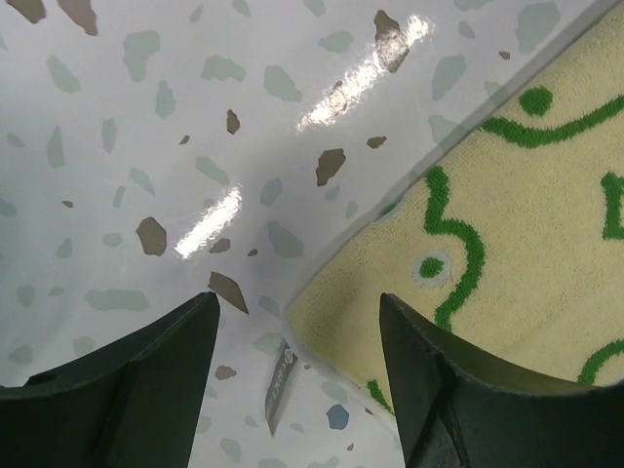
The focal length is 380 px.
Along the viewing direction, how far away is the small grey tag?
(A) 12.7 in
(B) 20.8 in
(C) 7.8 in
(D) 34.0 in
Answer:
C
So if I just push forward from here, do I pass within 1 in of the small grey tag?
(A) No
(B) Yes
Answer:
A
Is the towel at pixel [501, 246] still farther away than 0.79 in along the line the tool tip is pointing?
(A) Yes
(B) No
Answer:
A
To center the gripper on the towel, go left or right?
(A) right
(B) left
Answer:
A
